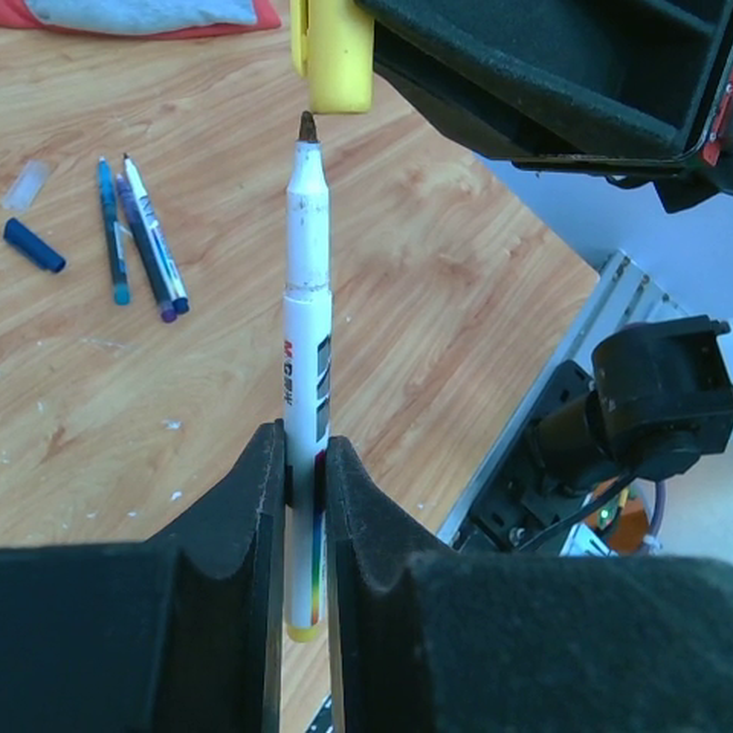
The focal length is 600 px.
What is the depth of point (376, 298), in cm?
47.3
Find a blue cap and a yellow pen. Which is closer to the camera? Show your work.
Blue cap: pixel (17, 235), depth ~ 36.1 cm
Yellow pen: pixel (333, 34), depth ~ 9.6 cm
Depths: 9.6 < 36.1
Answer: yellow pen
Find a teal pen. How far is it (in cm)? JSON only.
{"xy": [106, 182], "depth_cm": 40.9}
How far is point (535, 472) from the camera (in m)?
0.44
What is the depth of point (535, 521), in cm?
42.0
